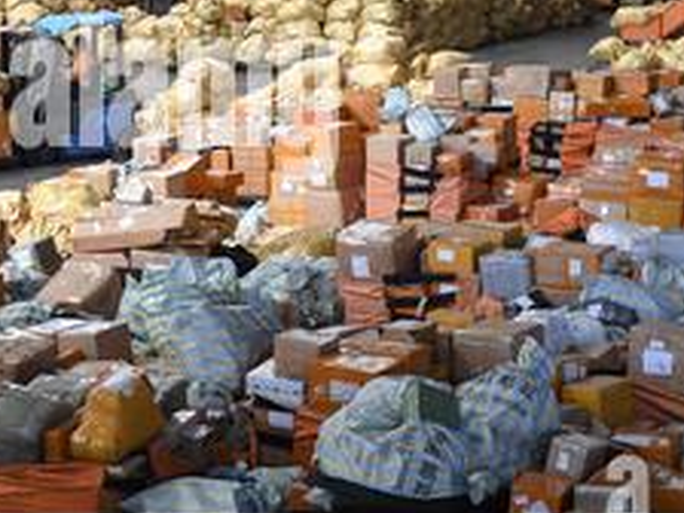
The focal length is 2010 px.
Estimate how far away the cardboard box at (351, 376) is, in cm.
829.7
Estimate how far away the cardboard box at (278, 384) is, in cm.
860.2
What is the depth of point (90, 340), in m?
9.039
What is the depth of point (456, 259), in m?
10.906
